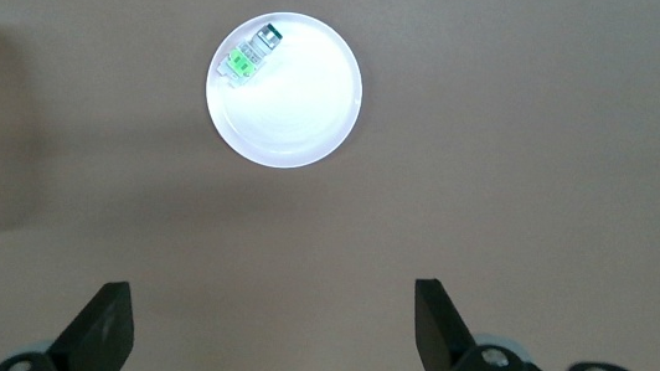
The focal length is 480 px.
How far away is the plate seen at column 284, row 119 from the hand's fingertips in inches?
approx. 16.8 inches
